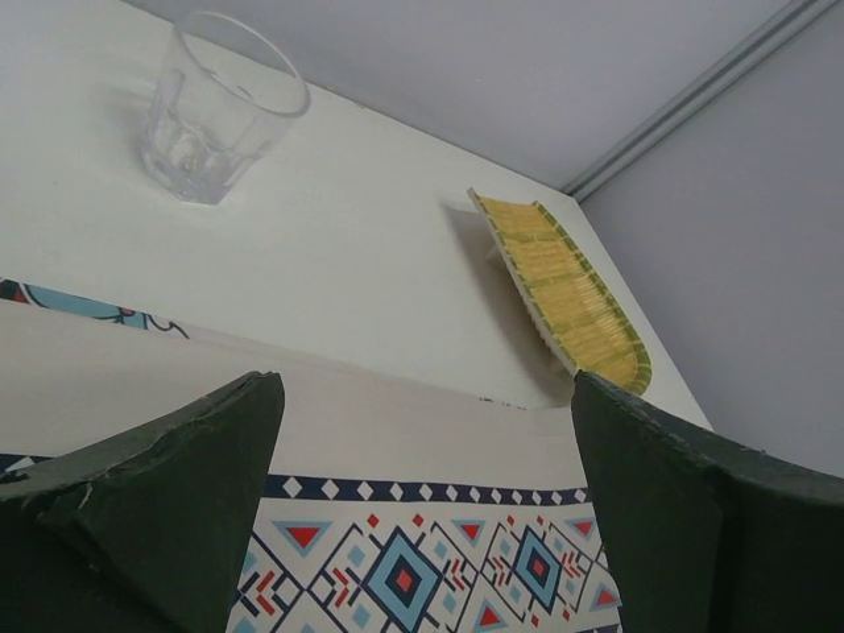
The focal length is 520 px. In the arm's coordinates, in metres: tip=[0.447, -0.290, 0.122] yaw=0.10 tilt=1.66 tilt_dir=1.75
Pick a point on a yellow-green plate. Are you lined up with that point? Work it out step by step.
Yellow-green plate: pixel (561, 282)
Going straight down, the gripper lands at: (261, 505)
Gap right in the image ≈ 0.224 m
Gap up in the image ≈ 0.287 m
Image right, in the arm's axes = (cos(yaw), sin(yaw)) = (cos(0.10), sin(0.10)) = (0.995, 0.100)
Image up, in the arm's axes = (-sin(yaw), cos(yaw)) = (-0.100, 0.995)
Move = gap right × image right + gap up × image up = 0.224 × (0.995, 0.100) + 0.287 × (-0.100, 0.995) = (0.194, 0.308) m
New position = tip + move = (0.447, -0.290) + (0.194, 0.308) = (0.641, 0.018) m
Length of the move = √(0.194² + 0.308²) = 0.364 m
Lined up (within 0.02 m)? 0.364 ≥ 0.02, so no
